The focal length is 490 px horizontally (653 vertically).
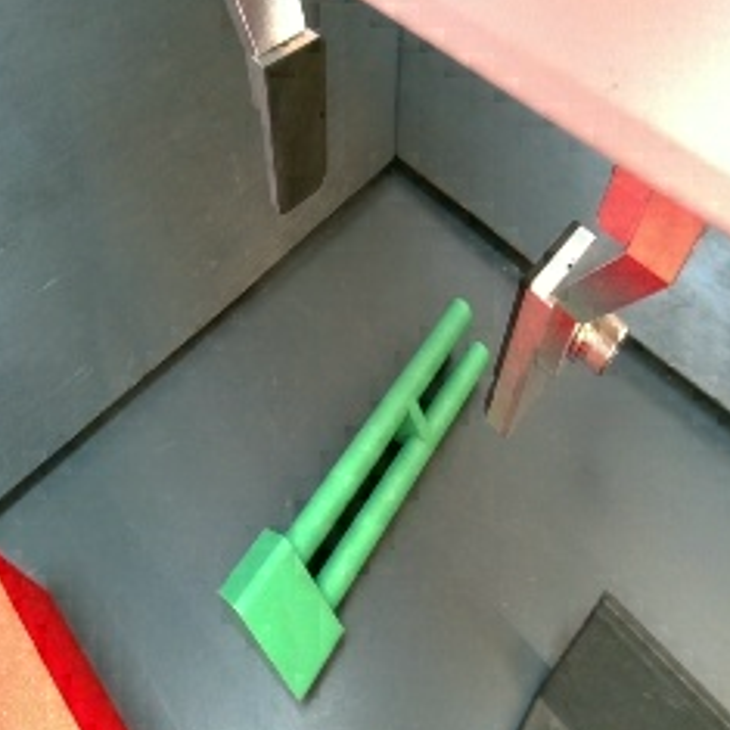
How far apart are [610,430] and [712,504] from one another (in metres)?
0.05

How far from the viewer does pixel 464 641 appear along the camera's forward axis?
0.653 ft

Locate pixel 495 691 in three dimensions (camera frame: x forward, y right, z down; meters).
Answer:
(0.191, 0.052, 0.097)

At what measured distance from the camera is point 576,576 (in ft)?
0.70

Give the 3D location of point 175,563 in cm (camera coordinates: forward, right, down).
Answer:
(21.0, -8.3, 6.5)

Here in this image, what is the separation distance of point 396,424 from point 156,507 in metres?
0.11

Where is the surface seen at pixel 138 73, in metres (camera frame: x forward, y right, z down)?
(0.238, -0.111, -0.108)

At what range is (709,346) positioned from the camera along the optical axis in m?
0.24

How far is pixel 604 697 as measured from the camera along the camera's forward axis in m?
0.17

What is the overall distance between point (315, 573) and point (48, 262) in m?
0.16

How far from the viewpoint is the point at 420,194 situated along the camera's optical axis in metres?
0.33

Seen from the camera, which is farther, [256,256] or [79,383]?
[256,256]

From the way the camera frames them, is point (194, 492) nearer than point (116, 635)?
No

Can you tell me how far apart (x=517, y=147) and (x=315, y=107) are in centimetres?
19.4

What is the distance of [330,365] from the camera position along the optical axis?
0.26m

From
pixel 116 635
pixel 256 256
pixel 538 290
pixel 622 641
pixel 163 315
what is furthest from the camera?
pixel 256 256

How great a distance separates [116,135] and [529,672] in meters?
0.26

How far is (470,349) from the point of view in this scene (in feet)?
0.81

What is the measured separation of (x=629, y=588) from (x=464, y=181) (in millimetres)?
192

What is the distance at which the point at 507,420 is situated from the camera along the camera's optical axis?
5.24 inches

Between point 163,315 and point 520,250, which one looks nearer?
point 163,315

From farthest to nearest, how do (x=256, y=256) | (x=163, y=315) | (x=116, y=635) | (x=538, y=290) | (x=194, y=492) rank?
(x=256, y=256)
(x=163, y=315)
(x=194, y=492)
(x=116, y=635)
(x=538, y=290)

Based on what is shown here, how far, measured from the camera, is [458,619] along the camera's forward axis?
203 mm
